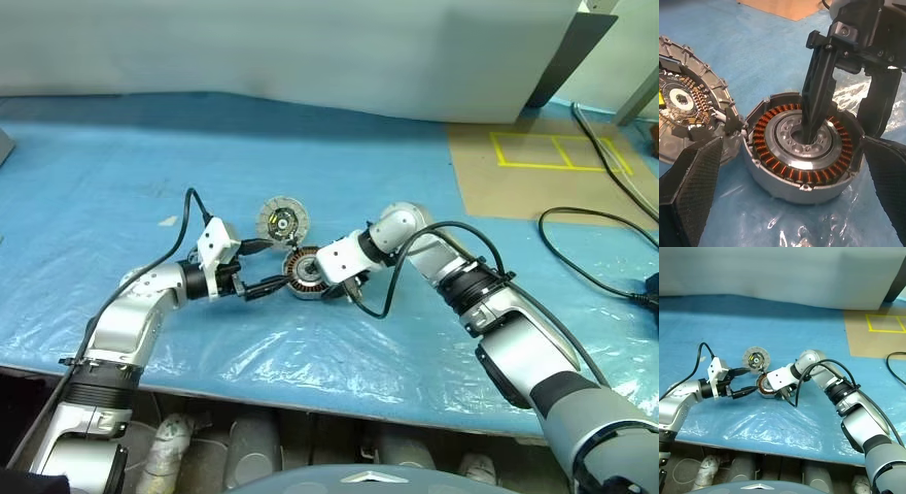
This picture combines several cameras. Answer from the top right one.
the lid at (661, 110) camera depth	10.5 centimetres
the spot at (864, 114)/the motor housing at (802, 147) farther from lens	the spot at (864, 114)
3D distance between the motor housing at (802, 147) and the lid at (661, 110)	9.3 centimetres
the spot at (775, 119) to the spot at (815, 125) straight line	3.2 centimetres
